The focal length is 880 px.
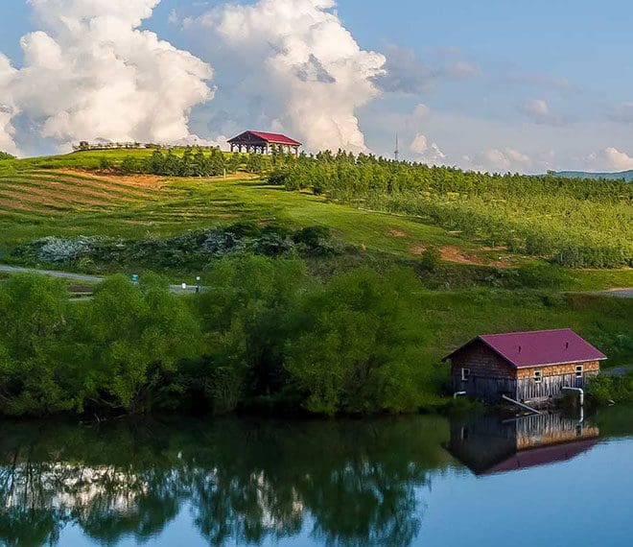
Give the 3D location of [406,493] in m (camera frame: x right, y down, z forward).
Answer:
(3.90, 9.57, 38.44)

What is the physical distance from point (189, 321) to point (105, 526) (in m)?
18.3

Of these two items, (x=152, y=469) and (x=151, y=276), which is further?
(x=151, y=276)

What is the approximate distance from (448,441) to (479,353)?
392 inches

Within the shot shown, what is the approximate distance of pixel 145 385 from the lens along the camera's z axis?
51375 millimetres

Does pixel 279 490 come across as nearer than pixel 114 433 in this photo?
Yes

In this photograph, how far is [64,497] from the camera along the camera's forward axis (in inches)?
1508

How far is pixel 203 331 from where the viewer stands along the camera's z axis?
5409 cm

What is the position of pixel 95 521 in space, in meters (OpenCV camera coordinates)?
(-8.78, 9.84, 35.09)

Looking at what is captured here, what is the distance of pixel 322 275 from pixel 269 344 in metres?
26.5

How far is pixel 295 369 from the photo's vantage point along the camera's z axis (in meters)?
49.7

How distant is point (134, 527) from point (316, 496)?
8010 mm

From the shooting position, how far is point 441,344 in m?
63.9

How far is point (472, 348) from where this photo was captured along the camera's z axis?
5503 cm

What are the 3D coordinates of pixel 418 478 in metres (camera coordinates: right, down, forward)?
(4.65, 9.33, 40.28)

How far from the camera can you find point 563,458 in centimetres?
4281

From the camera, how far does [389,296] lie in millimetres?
50812

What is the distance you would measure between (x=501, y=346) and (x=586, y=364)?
6195 millimetres

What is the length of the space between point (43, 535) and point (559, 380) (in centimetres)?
3352

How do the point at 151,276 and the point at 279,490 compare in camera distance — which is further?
the point at 151,276

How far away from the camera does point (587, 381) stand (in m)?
56.1
